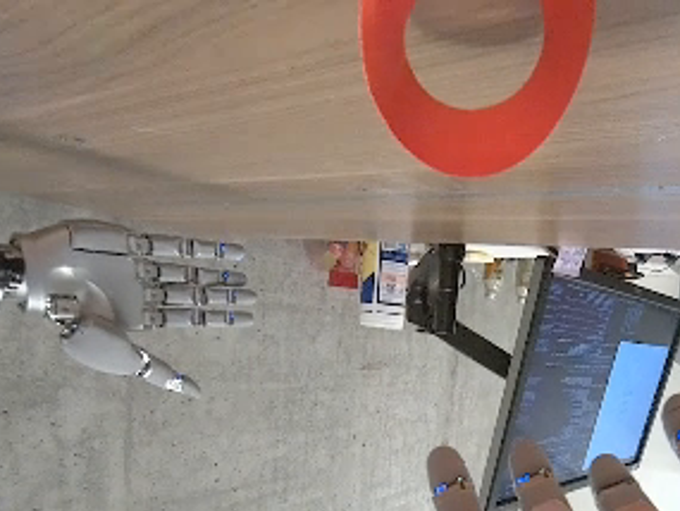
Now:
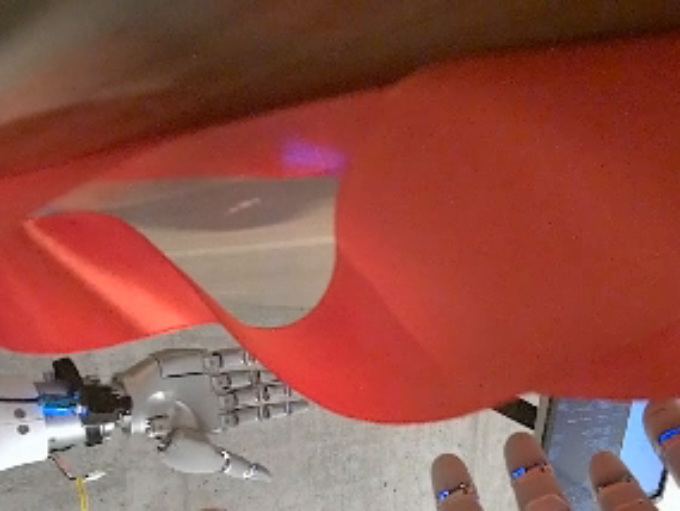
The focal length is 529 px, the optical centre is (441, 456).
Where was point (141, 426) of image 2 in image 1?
[41, 303]
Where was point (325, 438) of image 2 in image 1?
[290, 379]
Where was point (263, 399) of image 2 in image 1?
[200, 303]
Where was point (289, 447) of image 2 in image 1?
[250, 385]
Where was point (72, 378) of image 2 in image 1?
out of view
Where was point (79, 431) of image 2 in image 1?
out of view
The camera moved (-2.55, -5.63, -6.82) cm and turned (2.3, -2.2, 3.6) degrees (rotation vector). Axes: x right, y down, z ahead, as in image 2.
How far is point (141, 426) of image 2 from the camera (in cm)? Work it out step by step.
Same point in image 1: (41, 303)
Lens distortion: small, but non-square pixels can throw off triangulation
Depth by eye ~ 55.7 cm
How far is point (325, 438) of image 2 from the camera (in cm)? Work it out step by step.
Same point in image 1: (290, 379)
Lens distortion: small, but non-square pixels can throw off triangulation
Depth by eye ~ 140.0 cm
